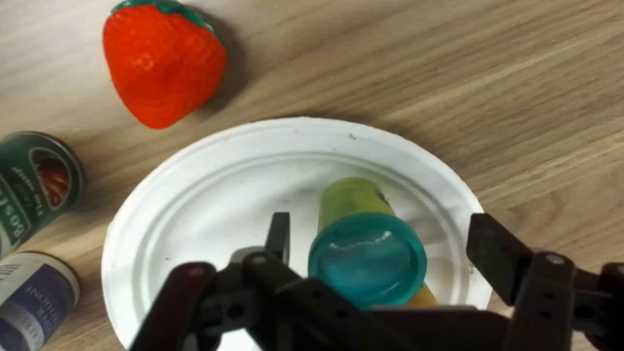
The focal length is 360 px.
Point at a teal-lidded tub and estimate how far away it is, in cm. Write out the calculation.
Pixel: (367, 258)
Edge pixels: (311, 246), (420, 239)
Apparent span = √((420 − 311)² + (246 − 239)²) = 109 px
Actual span ≈ 4.4 cm
Depth = focal length × actual span / apparent span = 360 × 4.4 / 109 = 14.5 cm
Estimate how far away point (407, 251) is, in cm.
15.0
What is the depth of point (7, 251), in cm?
14.2
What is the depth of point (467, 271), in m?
0.198
